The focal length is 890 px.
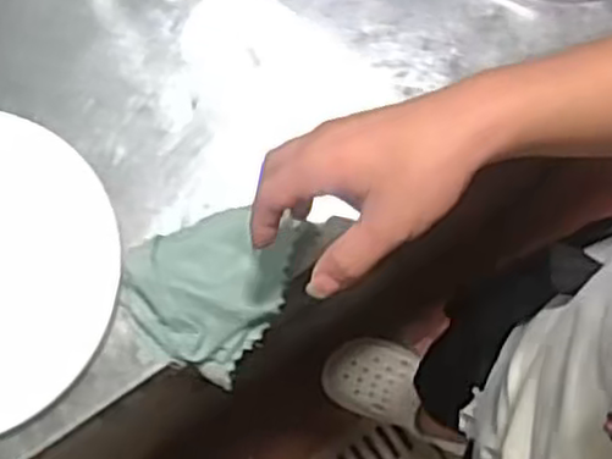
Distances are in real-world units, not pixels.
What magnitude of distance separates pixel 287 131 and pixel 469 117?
275 mm

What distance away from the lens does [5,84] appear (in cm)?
72.5

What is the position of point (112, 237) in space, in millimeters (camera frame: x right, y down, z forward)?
(-146, 5, 691)

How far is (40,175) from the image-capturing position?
70.4cm

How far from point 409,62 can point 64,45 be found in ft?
0.930

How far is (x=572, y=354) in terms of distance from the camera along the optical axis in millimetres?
384

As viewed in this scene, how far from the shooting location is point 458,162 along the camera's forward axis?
18.08 inches

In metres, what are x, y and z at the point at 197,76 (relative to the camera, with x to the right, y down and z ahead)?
(-0.087, -0.125, 0.725)

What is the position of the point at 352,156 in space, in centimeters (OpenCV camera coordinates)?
(2.5, -3.9, 47.6)

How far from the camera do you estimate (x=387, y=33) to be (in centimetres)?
73.0

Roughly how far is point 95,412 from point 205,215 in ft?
0.548

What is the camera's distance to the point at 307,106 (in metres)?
0.714

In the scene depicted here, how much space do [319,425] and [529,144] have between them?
106.9 centimetres

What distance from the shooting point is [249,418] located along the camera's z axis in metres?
1.444

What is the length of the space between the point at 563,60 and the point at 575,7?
0.302m

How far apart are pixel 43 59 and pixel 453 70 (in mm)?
335

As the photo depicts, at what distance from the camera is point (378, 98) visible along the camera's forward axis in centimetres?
71.4

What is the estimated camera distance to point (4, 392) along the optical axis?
26.26 inches
